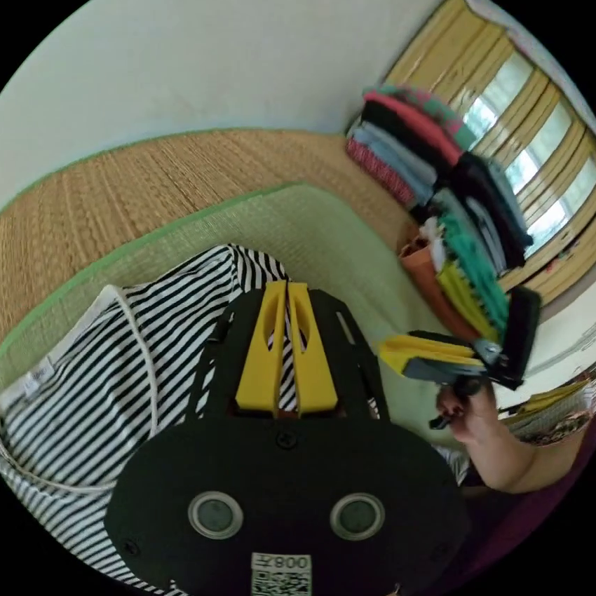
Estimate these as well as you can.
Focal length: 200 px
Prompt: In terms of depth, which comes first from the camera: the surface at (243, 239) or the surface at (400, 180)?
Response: surface at (243, 239)

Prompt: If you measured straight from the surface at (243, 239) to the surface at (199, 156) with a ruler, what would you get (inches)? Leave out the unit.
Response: 11.0

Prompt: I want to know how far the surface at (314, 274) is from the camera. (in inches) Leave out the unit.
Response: 14.5

